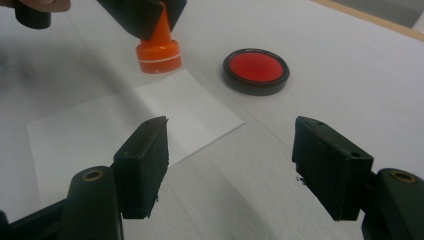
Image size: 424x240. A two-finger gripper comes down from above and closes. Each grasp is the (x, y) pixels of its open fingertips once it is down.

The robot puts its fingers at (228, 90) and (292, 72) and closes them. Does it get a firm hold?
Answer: Yes

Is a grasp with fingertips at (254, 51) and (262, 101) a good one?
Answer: Yes

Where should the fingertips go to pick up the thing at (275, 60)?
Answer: [[213, 66], [297, 81]]

